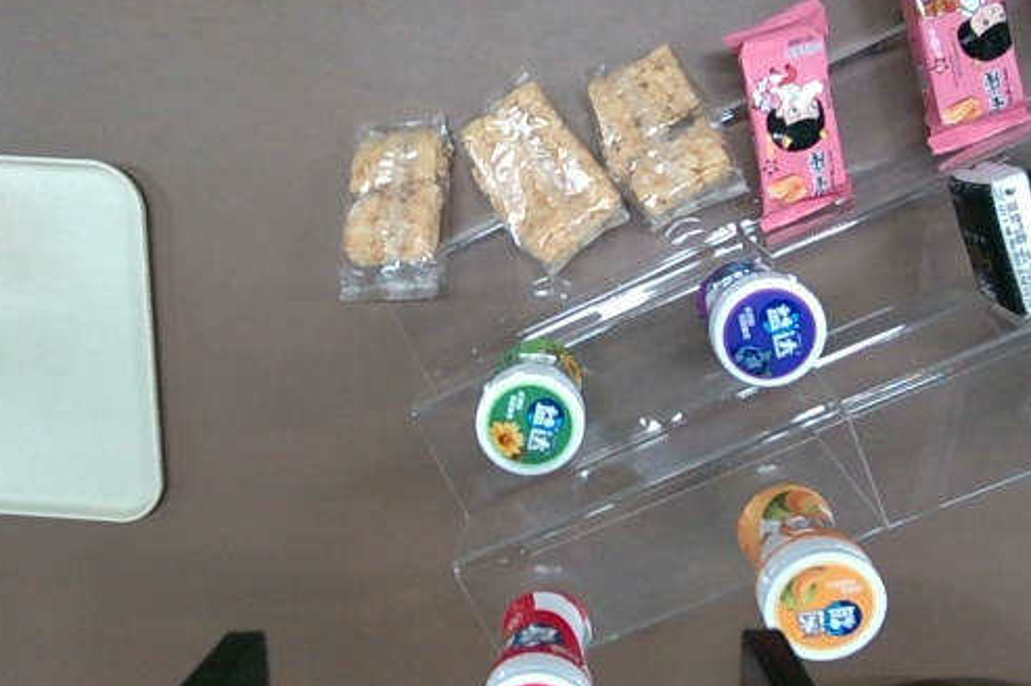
**Question:** If the blue-lidded bottle @ (764, 325) and the green gum swapped places, would the blue-lidded bottle @ (764, 325) end up farther left in the picture?
**Answer:** Yes

**Question:** Which side of the frame, left or right, would you cut away to lose the blue-lidded bottle @ (764, 325) while keeping the green gum?
**Answer:** Right

